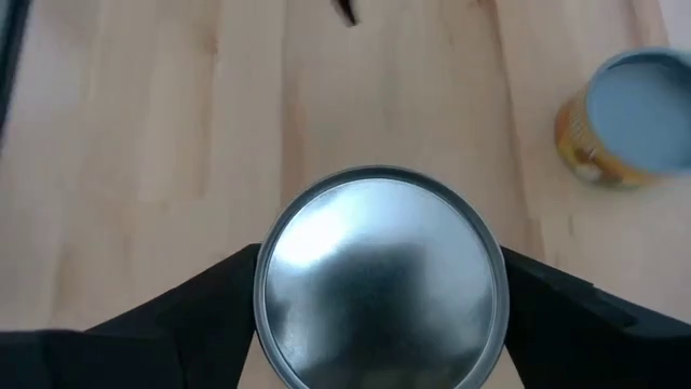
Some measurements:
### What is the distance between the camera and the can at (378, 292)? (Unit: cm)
The can at (378, 292) appears at a camera distance of 9.8 cm.

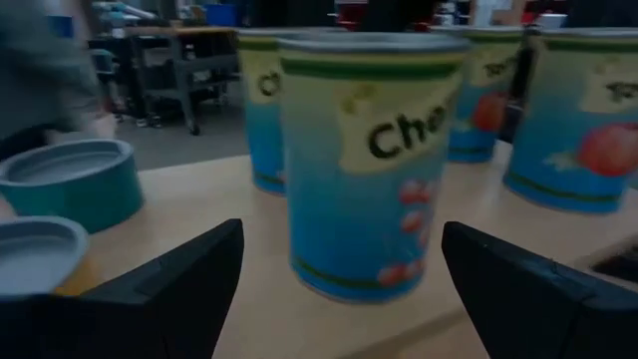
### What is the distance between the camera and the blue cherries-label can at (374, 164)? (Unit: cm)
The blue cherries-label can at (374, 164) appears at a camera distance of 10.0 cm.

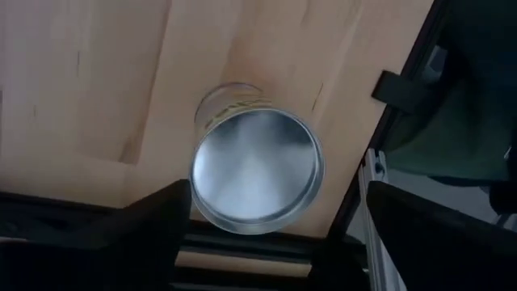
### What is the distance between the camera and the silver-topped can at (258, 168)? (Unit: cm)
The silver-topped can at (258, 168) appears at a camera distance of 12.8 cm.

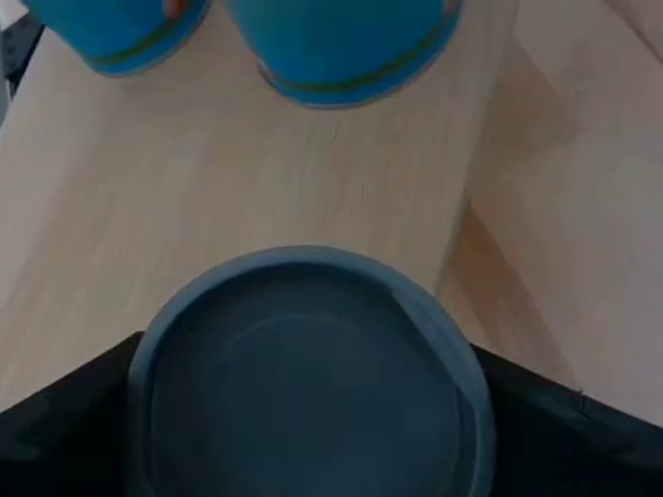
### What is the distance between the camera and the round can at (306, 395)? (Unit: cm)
The round can at (306, 395) appears at a camera distance of 8.5 cm.

